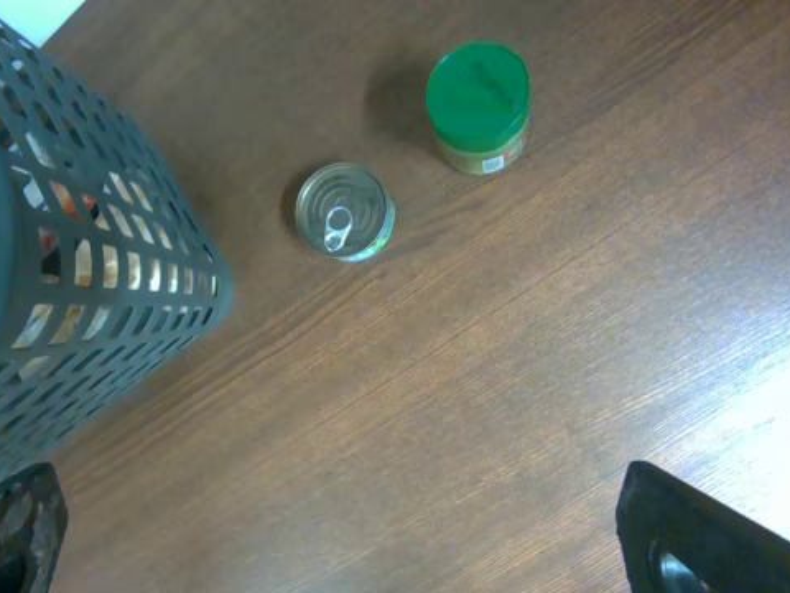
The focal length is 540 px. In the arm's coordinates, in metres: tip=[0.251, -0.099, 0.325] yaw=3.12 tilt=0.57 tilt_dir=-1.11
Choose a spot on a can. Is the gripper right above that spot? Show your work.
Can: pixel (344, 211)
Going straight down, the gripper lands at: (469, 368)
Offset right in the picture ≈ -0.093 m
Offset up in the picture ≈ 0.122 m
Picture right, in the arm's axes = (cos(yaw), sin(yaw)) = (cos(3.12), sin(3.12)) = (-1.000, 0.022)
Picture up, in the arm's axes = (-sin(yaw), cos(yaw)) = (-0.022, -1.000)
Move = offset right × picture right + offset up × picture up = -0.093 × (-1.000, 0.022) + 0.122 × (-0.022, -1.000) = (0.090, -0.124) m
Goal = tip + move = (0.251, -0.099) + (0.090, -0.124) = (0.341, -0.223) m
Length of the move = √(0.090² + (-0.124)²) = 0.153 m
Lined up (within 0.02 m)? 0.153 ≥ 0.02, so no
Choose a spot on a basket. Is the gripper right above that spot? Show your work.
Basket: pixel (71, 214)
Going straight down, the gripper lands at: (469, 368)
Offset right in the picture ≈ -0.184 m
Offset up in the picture ≈ 0.087 m
Picture right, in the arm's axes = (cos(yaw), sin(yaw)) = (cos(3.12), sin(3.12)) = (-1.000, 0.022)
Picture up, in the arm's axes = (-sin(yaw), cos(yaw)) = (-0.022, -1.000)
Move = offset right × picture right + offset up × picture up = -0.184 × (-1.000, 0.022) + 0.087 × (-0.022, -1.000) = (0.182, -0.091) m
Goal = tip + move = (0.251, -0.099) + (0.182, -0.091) = (0.433, -0.190) m
Length of the move = √(0.182² + (-0.091)²) = 0.203 m
Lined up (within 0.02 m)? 0.203 ≥ 0.02, so no
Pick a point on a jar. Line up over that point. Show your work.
Jar: pixel (479, 104)
Going straight down, the gripper lands at: (469, 368)
Offset right in the picture ≈ 0.014 m
Offset up in the picture ≈ 0.174 m
Picture right, in the arm's axes = (cos(yaw), sin(yaw)) = (cos(3.12), sin(3.12)) = (-1.000, 0.022)
Picture up, in the arm's axes = (-sin(yaw), cos(yaw)) = (-0.022, -1.000)
Move = offset right × picture right + offset up × picture up = 0.014 × (-1.000, 0.022) + 0.174 × (-0.022, -1.000) = (-0.018, -0.174) m
Goal = tip + move = (0.251, -0.099) + (-0.018, -0.174) = (0.233, -0.273) m
Length of the move = √((-0.018)² + (-0.174)²) = 0.175 m
Already lined up (within 0.02 m)? 0.175 ≥ 0.02, so no
